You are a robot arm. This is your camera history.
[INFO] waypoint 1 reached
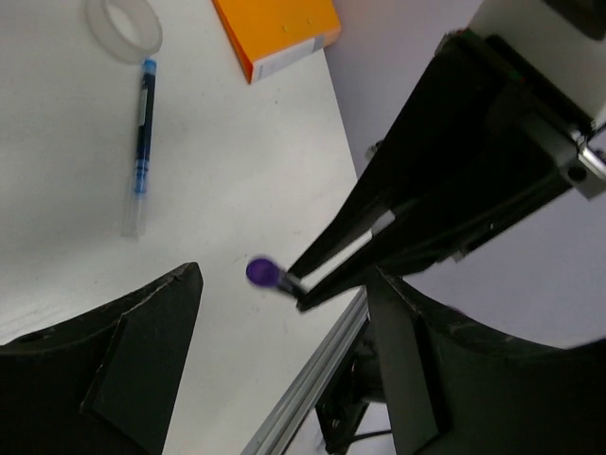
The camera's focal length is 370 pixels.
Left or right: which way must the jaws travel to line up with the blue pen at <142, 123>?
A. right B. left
B
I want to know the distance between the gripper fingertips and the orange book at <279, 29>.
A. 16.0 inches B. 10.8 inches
A
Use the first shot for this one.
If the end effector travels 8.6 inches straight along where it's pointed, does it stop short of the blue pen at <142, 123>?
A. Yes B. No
B
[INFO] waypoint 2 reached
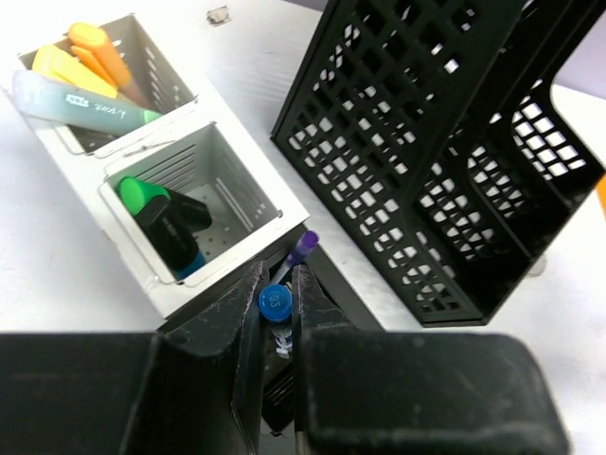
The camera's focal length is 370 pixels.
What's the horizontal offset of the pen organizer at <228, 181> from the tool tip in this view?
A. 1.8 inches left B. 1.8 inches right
A
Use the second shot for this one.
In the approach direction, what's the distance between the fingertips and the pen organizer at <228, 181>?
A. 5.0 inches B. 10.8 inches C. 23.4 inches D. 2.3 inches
A
